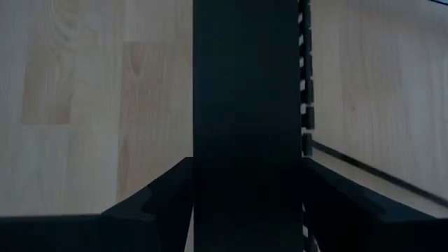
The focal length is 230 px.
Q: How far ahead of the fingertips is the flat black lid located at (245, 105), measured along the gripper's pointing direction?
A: About 0.3 in
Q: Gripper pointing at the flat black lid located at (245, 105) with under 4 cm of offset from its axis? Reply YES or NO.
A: YES
